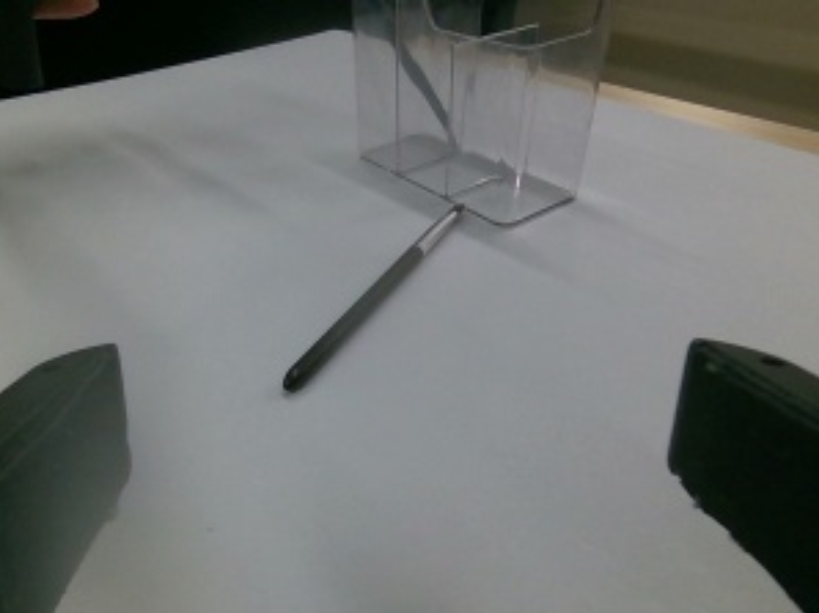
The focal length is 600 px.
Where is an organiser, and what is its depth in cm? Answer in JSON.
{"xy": [476, 70], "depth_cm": 26.6}
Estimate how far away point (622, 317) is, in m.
0.235
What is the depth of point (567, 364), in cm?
21.5
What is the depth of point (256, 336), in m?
0.240
